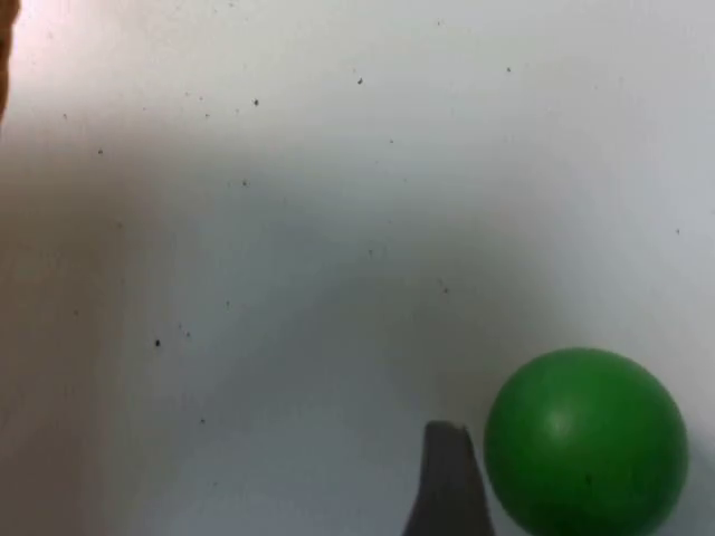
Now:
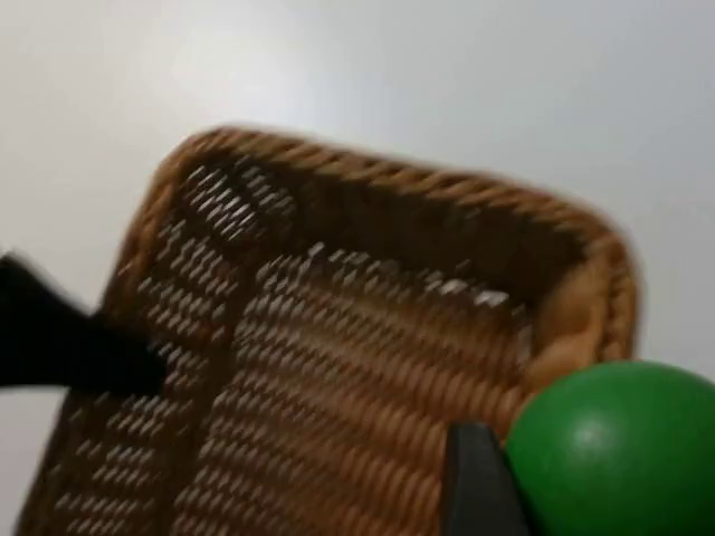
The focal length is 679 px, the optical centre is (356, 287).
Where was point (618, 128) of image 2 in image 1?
out of view
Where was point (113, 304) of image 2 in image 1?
out of view
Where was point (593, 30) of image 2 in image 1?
out of view
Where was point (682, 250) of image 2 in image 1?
out of view
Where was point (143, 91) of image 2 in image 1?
out of view
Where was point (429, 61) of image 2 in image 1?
out of view
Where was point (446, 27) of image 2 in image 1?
out of view
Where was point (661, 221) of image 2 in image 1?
out of view
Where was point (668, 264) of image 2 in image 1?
out of view
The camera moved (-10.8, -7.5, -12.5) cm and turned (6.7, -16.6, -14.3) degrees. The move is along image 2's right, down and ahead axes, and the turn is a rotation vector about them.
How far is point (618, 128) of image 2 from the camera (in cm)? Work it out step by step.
In image 1: out of view, so can't triangulate
Estimated depth ≈ 37.7 cm
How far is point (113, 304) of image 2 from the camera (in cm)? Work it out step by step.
In image 1: out of view, so can't triangulate
Estimated depth ≈ 26.4 cm
